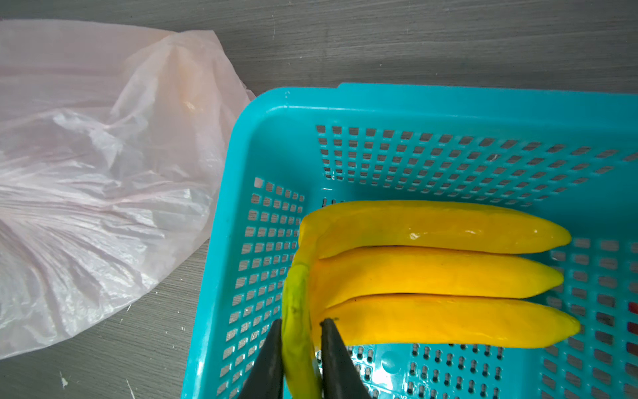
How far is the teal perforated plastic basket at pixel column 414, row 103 from where the picture was taken (centimeters)? Reply in plain English.

The teal perforated plastic basket at pixel column 414, row 103 has a depth from the camera of 11.7 cm.

How far is the spot at column 441, row 277 from where the picture was taken (centimeters)? Reply in plain English.

The spot at column 441, row 277 has a depth from the camera of 15.7 cm.

How far is the spot at column 389, row 290 from where the picture was taken (centimeters)? Reply in plain English.

The spot at column 389, row 290 has a depth from the camera of 16.0 cm.

How far is the spot at column 381, row 251 from where the picture was taken (centimeters)? Reply in plain English.

The spot at column 381, row 251 has a depth from the camera of 16.4 cm.

How far is the spot at column 504, row 362 from where the picture was taken (centimeters)? Reply in plain English.

The spot at column 504, row 362 has a depth from the camera of 18.1 cm.

How far is the spot at column 570, row 19 from where the picture was taken (centimeters)? Reply in plain English.

The spot at column 570, row 19 has a depth from the camera of 19.7 cm.

What's the distance from my viewpoint to the spot at column 554, row 24 (centimeters)? Reply in plain English.

Measured from the camera, the spot at column 554, row 24 is 19.9 cm away.

The spot at column 220, row 262 is how far from the camera (centimeters)? Reply in plain English.

From the viewpoint of this photo, the spot at column 220, row 262 is 13.5 cm away.

